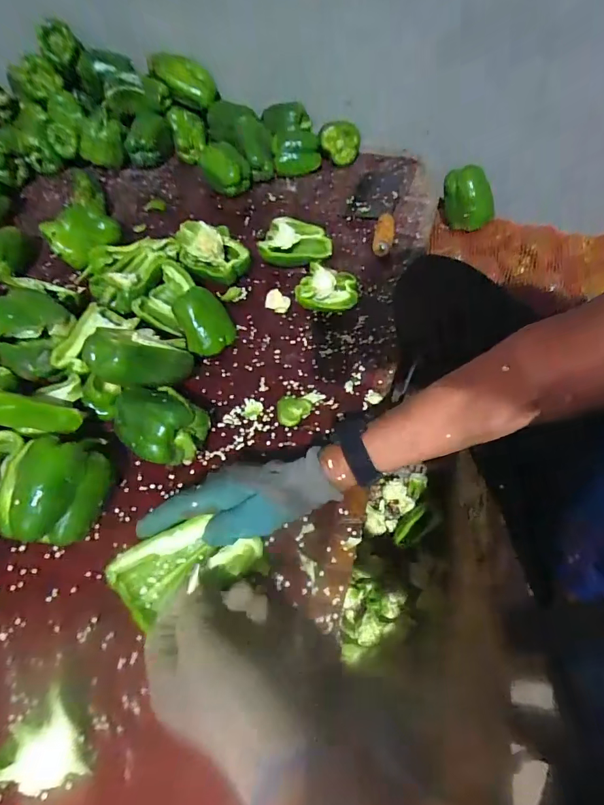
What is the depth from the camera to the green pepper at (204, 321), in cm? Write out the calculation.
Opposite edges: (187, 289), (219, 354)
Actual size parallel to the image plane ≈ 9.5 cm
Apparent size = √((219 − 187)² + (354 − 289)²) = 72 px
Focal length ≈ 430 px
Depth = focal length × actual size ÷ apparent size = 430 × 9.5 ÷ 72 = 56.7 cm
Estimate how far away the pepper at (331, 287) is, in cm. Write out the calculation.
Opposite edges: (294, 290), (360, 290)
Actual size parallel to the image plane ≈ 9.3 cm
Apparent size = 360 − 294 = 66 px
Depth = focal length × actual size ÷ apparent size = 430 × 9.3 ÷ 66 = 60.6 cm
